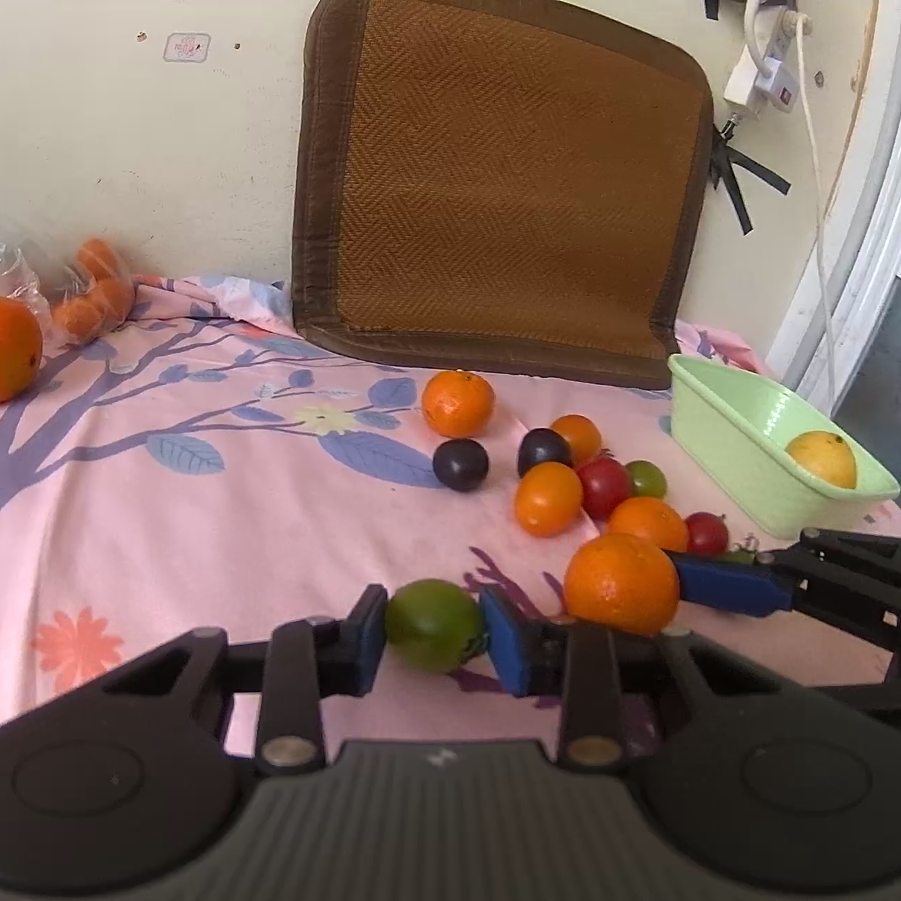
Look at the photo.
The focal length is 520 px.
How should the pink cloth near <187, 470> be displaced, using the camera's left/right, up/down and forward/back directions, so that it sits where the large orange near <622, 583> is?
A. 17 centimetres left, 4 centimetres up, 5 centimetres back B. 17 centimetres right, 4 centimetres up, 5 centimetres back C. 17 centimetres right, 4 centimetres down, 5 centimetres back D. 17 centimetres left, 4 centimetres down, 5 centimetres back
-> C
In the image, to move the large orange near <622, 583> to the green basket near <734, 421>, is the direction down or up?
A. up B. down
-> A
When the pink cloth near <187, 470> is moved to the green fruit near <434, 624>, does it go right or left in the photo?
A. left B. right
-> B
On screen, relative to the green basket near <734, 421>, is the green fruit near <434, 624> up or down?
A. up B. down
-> B
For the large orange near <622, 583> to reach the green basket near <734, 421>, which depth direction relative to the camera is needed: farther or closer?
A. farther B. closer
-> A
